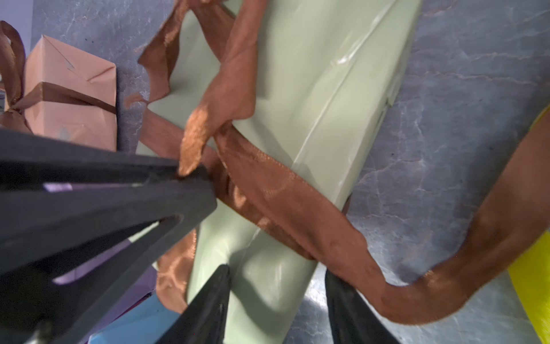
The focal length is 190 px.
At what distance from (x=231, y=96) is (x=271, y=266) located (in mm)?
69

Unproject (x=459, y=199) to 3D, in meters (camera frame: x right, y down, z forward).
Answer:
(0.101, 0.017, 0.107)

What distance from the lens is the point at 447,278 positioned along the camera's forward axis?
103mm

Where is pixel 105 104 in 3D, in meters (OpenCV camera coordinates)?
(-0.213, -0.073, 0.239)

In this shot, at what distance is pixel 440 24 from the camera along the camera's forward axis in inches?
4.38

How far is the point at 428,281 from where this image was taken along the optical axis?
10.9 centimetres

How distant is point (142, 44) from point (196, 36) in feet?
0.636

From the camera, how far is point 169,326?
147 millimetres

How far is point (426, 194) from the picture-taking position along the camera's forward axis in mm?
113

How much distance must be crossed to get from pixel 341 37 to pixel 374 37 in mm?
11

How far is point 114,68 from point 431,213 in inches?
14.45

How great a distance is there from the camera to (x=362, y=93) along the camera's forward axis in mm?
69

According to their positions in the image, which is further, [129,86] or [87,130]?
[129,86]

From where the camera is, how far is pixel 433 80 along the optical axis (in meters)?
0.112

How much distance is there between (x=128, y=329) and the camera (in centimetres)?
13.8

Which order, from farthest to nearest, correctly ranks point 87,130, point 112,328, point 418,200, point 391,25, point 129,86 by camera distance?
1. point 129,86
2. point 87,130
3. point 112,328
4. point 418,200
5. point 391,25

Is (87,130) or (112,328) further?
(87,130)
